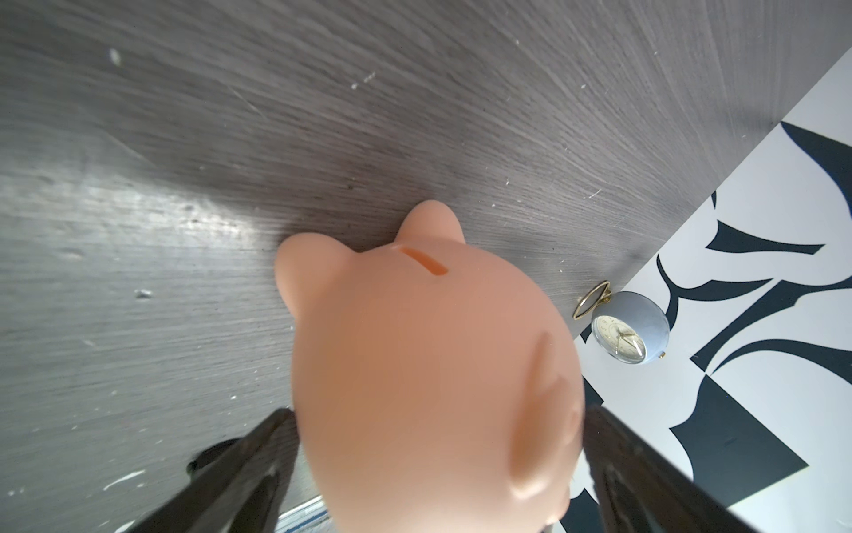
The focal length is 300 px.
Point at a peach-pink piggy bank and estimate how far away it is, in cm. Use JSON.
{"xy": [457, 400], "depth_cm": 7.6}
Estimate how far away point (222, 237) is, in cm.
10.4
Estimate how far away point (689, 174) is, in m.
0.33
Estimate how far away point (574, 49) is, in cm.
13.5
